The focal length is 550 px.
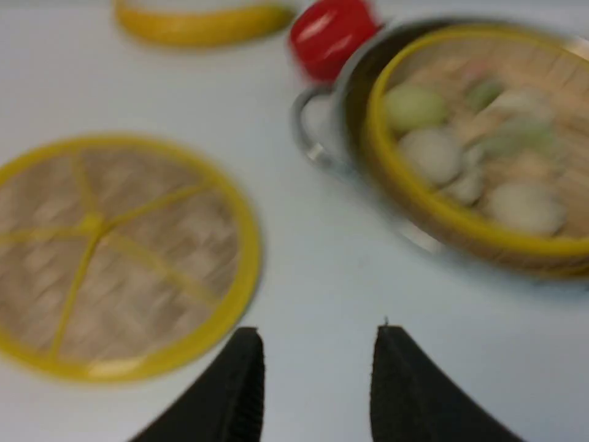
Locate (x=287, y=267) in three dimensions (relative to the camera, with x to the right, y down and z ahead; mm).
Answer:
(-5, 34, 405)

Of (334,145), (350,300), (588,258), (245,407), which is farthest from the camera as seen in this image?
(334,145)

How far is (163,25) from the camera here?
0.467 meters

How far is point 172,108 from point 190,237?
0.453ft

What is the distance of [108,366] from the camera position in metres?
0.337

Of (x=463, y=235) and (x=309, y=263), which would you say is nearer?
(x=463, y=235)

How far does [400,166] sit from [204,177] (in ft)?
0.477

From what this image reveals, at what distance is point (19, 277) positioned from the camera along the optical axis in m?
0.360

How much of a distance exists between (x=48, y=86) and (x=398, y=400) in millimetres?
460

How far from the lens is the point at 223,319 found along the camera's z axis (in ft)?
1.172

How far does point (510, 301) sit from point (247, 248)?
0.639ft

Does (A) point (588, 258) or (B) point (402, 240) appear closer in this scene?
(A) point (588, 258)

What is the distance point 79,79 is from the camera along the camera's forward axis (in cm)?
47.5

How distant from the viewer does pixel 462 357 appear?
381mm

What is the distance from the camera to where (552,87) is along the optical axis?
42.7 centimetres

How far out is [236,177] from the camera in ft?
1.438

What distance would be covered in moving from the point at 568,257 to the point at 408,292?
11.1 cm

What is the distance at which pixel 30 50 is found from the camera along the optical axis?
487 millimetres

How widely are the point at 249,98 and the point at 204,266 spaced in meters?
0.172

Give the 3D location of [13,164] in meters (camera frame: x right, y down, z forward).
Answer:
(-0.202, -0.040, 0.406)

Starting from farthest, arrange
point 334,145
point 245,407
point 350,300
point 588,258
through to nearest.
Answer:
1. point 334,145
2. point 350,300
3. point 588,258
4. point 245,407

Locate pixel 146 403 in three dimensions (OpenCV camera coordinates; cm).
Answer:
(-9.0, 11.2, 34.1)

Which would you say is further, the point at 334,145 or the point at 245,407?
the point at 334,145
